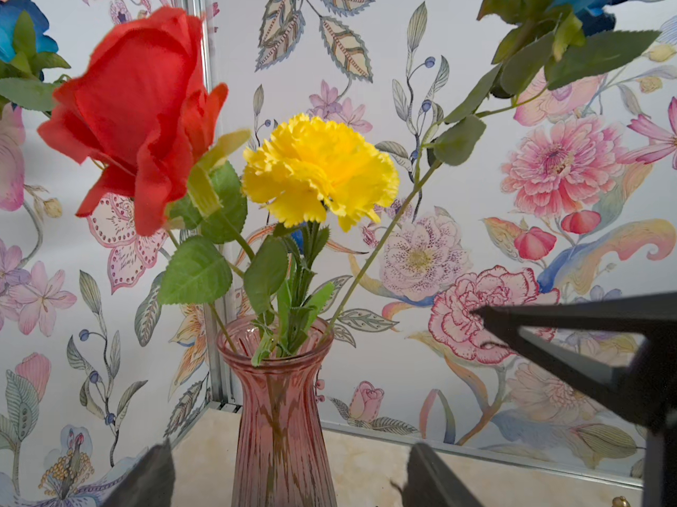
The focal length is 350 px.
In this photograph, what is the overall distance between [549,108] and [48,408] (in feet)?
2.057

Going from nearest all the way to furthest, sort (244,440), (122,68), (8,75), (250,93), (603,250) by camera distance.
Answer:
(122,68), (8,75), (244,440), (603,250), (250,93)

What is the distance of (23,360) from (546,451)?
64.9 cm

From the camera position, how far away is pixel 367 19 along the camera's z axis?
0.480 m

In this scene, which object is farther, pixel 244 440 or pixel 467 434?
pixel 467 434

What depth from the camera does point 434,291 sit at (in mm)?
525

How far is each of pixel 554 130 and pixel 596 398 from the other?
37.0 centimetres

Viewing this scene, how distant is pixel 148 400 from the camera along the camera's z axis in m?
0.442

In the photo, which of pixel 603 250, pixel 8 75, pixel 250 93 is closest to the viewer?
pixel 8 75

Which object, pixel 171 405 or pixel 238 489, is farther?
pixel 171 405

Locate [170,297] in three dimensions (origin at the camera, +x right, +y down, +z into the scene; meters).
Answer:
(-0.079, 0.019, 0.156)

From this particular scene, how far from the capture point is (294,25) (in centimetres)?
49.8

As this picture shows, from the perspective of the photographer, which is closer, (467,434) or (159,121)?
(159,121)

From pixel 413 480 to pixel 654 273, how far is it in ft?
1.694

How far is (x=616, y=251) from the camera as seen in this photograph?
0.478 m

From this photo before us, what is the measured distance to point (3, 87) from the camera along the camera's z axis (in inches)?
8.26

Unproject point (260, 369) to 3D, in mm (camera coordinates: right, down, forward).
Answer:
(-59, 80, 252)

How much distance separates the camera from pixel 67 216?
328 millimetres

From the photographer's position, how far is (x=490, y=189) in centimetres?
49.0

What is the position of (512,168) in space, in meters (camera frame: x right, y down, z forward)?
(0.212, -0.099, 0.481)

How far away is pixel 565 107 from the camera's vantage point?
1.510 ft

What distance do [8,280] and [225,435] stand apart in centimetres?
33.4

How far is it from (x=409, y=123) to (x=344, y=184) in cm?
36.8
